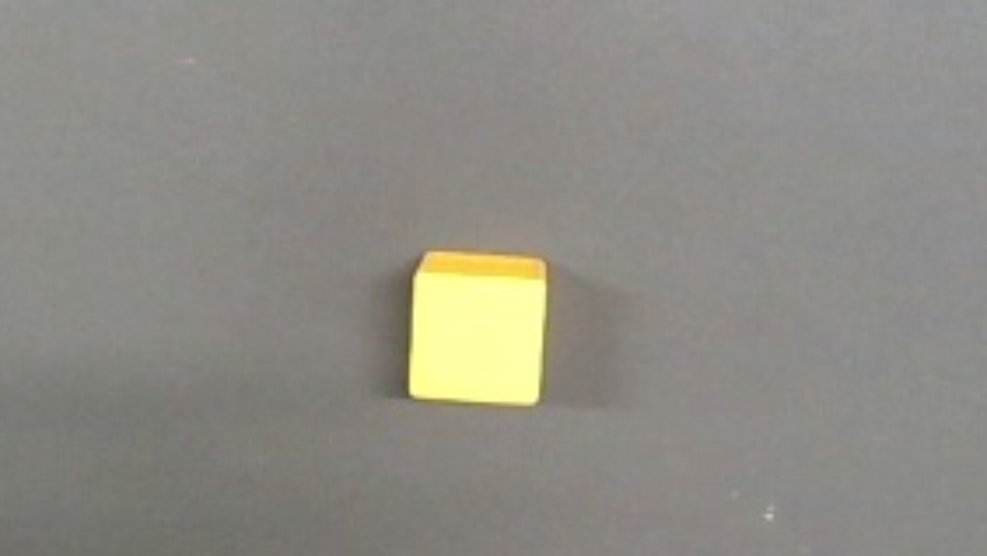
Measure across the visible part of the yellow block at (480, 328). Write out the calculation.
Physical span ≈ 4.8 cm
Edge pixels: (415, 324), (540, 332)
Apparent span = √((540 − 415)² + (332 − 324)²) = 125 px
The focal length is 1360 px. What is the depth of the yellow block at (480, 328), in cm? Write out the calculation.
Depth = focal length × physical span ÷ apparent span = 1360 × 4.8 ÷ 125 = 52.2 cm
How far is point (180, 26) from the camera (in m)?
0.551
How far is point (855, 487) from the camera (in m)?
0.586
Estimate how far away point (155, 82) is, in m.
0.556
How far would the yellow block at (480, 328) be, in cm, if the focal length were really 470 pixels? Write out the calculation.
Depth = focal length × physical span ÷ apparent span = 470 × 4.8 ÷ 125 = 18.0 cm
